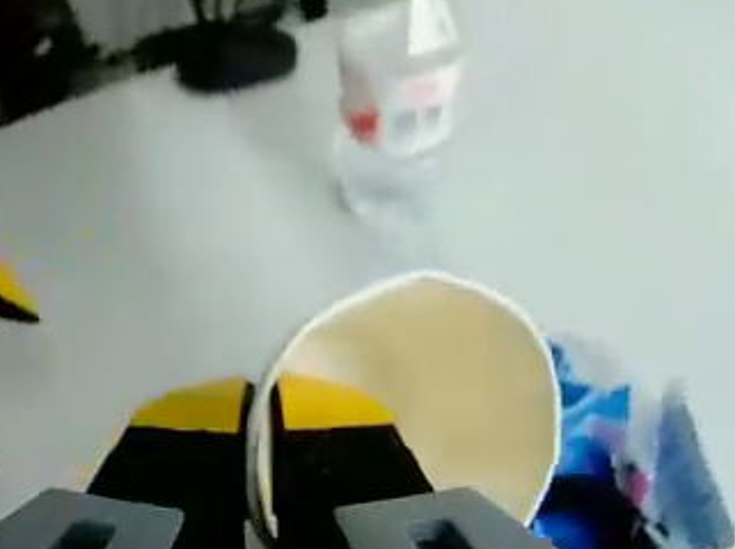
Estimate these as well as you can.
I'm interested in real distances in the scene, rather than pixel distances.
What is the direct line distance between pixel 630,291 and pixel 463,431? Roughly 19.4 cm
Order pixel 630,291 and pixel 463,431 by distance to the camera: which is closest? Pixel 463,431
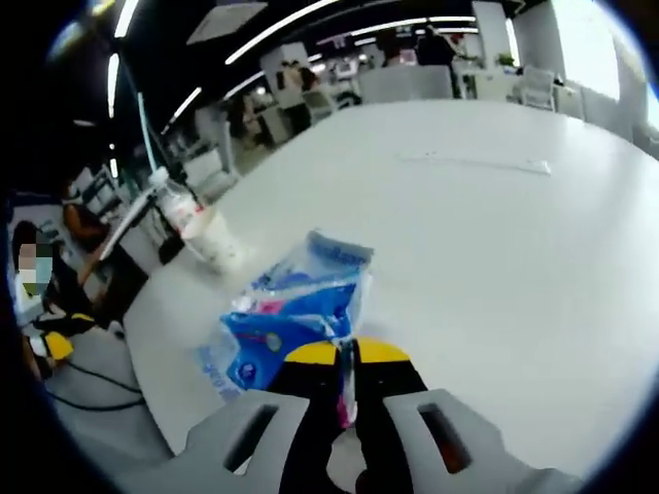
What is the direct line distance between pixel 463,222 and pixel 233,394? Roughly 30.2 cm
Order pixel 233,394 and pixel 463,222 by distance to the camera: which is closest? Pixel 233,394
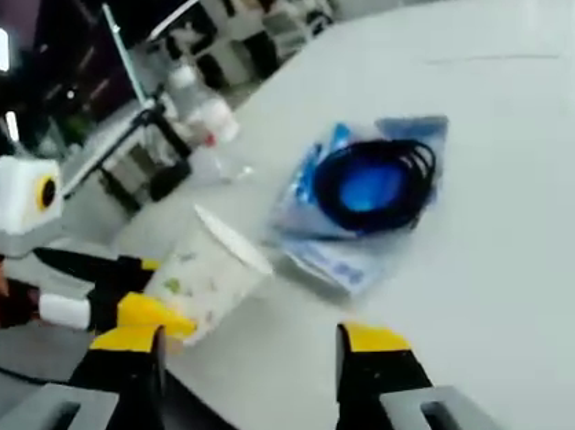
What is the direct line distance between pixel 482,124 and pixel 106,132? Roughly 65.7 cm
Order pixel 482,124 and pixel 363,357 by distance to the camera: which is closest? Pixel 363,357
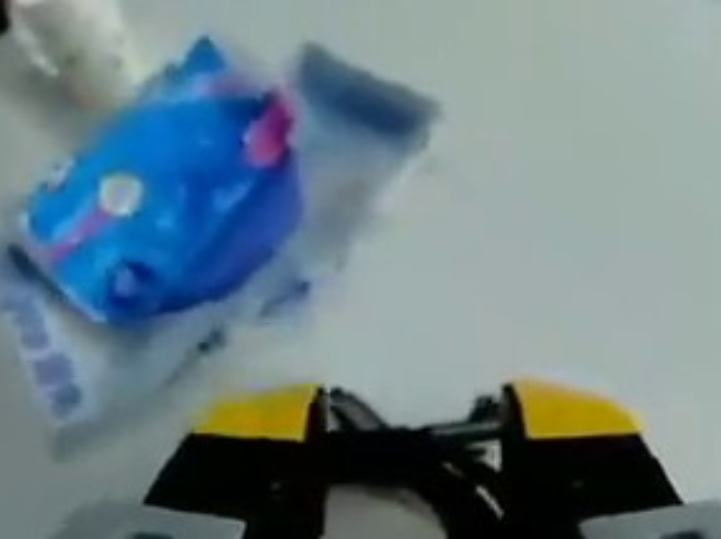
What is the direct line distance between pixel 94,520 and pixel 381,1? Roughly 33.7 cm
Order pixel 497,51 and pixel 480,356 by distance to the camera: which is closest? Pixel 480,356
